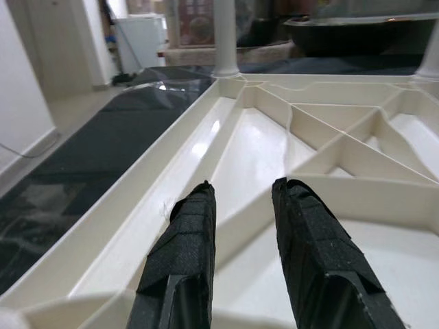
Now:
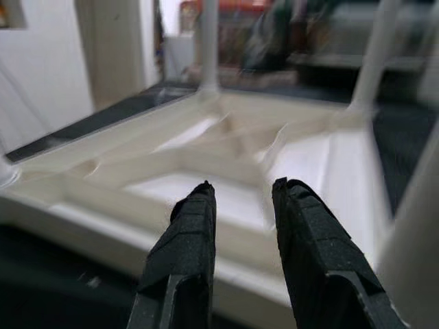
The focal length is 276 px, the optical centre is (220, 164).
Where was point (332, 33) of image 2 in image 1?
out of view
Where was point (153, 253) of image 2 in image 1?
on the gripper
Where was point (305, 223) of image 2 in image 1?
on the gripper
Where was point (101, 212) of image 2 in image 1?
out of view
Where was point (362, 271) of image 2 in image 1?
on the gripper
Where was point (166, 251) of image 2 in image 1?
on the gripper
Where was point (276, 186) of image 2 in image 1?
on the gripper
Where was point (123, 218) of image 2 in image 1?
out of view
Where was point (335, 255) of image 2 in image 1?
on the gripper
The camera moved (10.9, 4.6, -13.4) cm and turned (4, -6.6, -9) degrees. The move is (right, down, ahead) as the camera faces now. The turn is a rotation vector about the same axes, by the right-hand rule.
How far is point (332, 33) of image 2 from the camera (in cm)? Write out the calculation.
Match in image 1: out of view, so can't triangulate
Estimated depth ≈ 86.3 cm
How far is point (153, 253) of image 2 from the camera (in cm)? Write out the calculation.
Match in image 1: it moves with the camera, so can't triangulate
Estimated depth ≈ 6.6 cm
